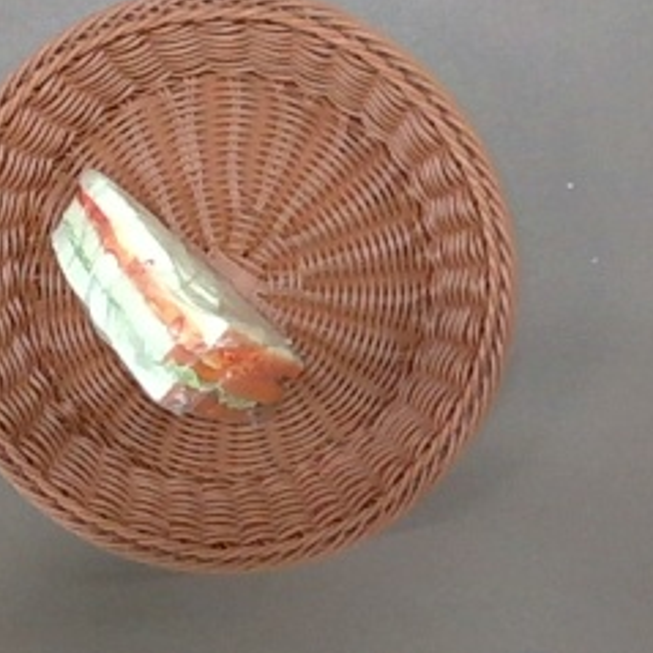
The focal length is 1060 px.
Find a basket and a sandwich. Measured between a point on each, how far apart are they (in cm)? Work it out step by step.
Basket: pixel (378, 184), depth ≈ 55.7 cm
Sandwich: pixel (173, 299), depth ≈ 47.6 cm
Gap in the image plane ≈ 12.1 cm
Depth gap = 55.7 - 47.6 = 8.1 cm
Straight-line distance = √(gap in the image plane² + depth gap²) = √(12.1² + 8.1²) = 14.6 cm
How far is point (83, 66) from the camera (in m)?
0.52
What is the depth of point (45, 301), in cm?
57.7
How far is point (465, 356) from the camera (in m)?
0.54
